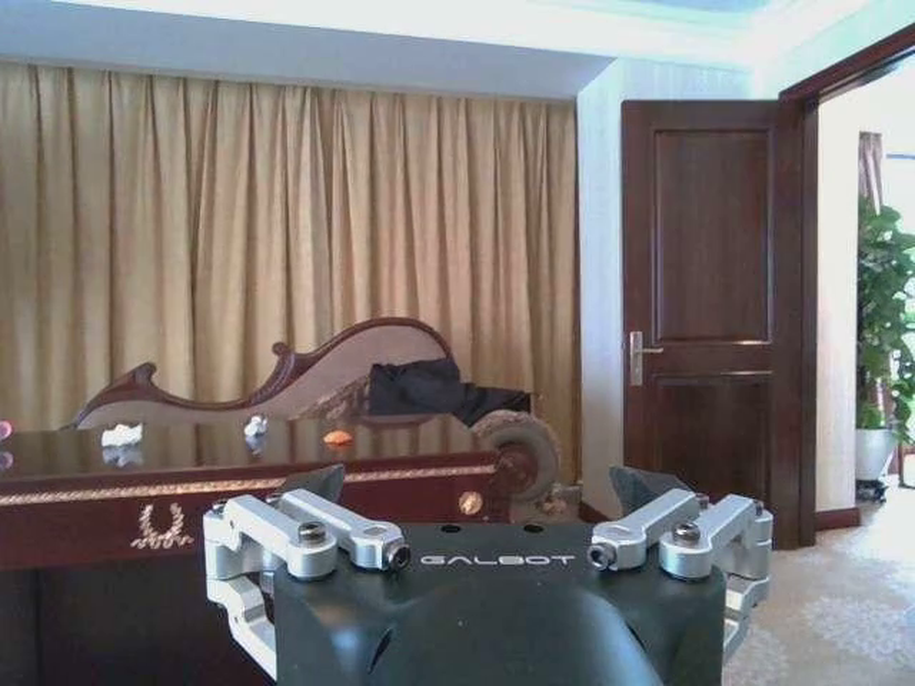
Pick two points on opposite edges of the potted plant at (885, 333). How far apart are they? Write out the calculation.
Real span ~ 137.6 cm
Edges: (885, 206), (885, 469)
Span in pixels = 469 - 206 = 263 px
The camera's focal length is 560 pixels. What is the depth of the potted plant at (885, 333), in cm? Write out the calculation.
Distance = focal length * real span / span in pixels = 560 * 137.6 / 263 = 293.0 cm
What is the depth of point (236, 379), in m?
2.973
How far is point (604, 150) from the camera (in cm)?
266.1
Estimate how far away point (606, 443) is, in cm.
268.3
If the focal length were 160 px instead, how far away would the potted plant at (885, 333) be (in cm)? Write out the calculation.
Distance = focal length * real span / span in pixels = 160 * 137.6 / 263 = 83.7 cm
